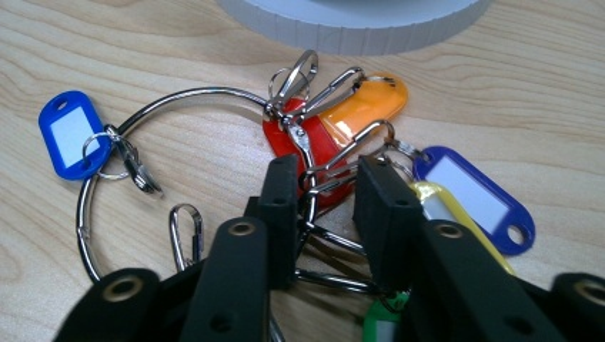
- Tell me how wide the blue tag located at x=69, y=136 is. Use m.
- 0.022m.
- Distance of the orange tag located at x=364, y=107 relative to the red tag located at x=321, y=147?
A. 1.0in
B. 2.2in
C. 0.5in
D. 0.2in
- A
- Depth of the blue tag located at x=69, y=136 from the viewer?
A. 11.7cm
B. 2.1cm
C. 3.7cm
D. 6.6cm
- A
